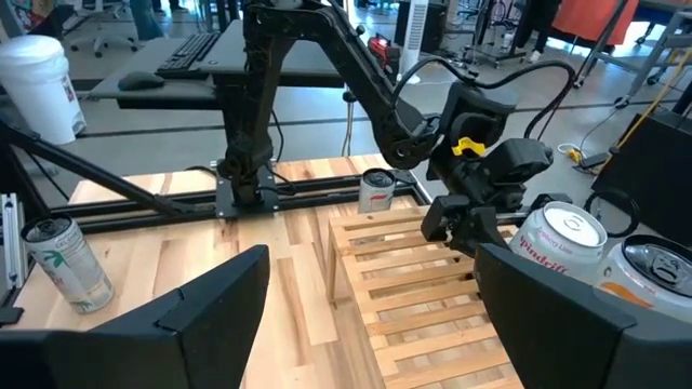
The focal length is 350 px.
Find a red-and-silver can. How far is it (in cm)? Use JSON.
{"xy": [378, 182], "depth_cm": 57.3}
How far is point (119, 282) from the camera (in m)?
0.57
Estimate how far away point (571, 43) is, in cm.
438.9
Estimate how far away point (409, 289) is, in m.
0.40
